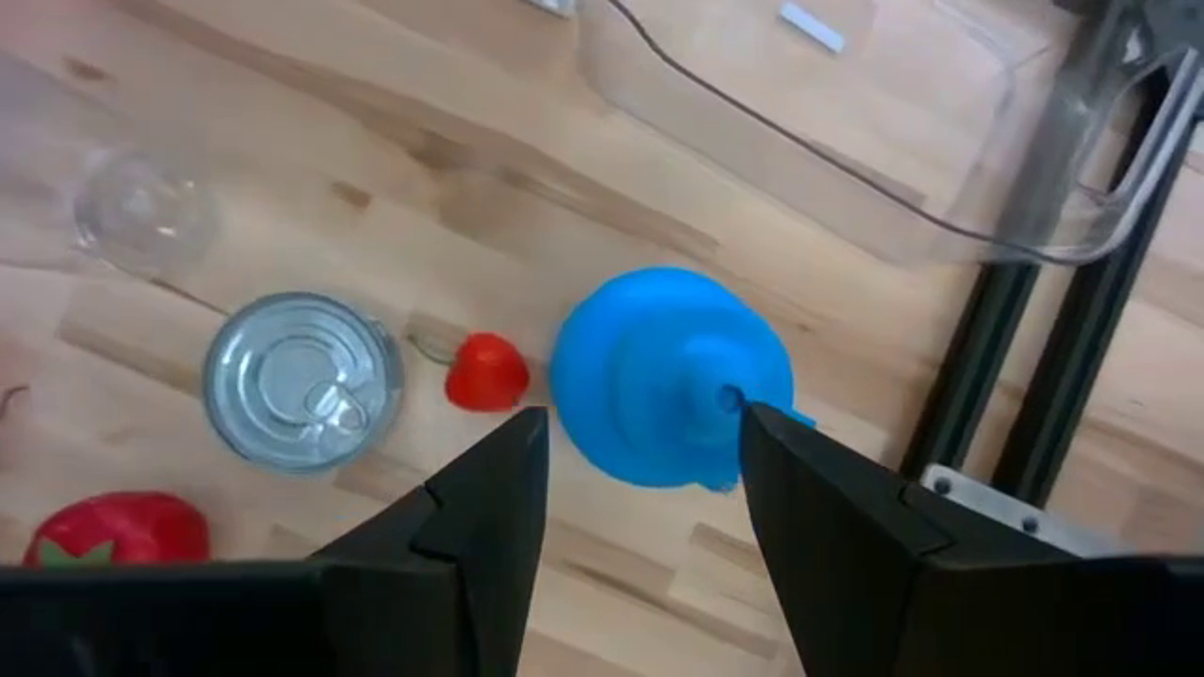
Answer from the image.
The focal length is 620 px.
[INFO] gripper opening for the small red strawberry at pixel 486,384: 35 mm
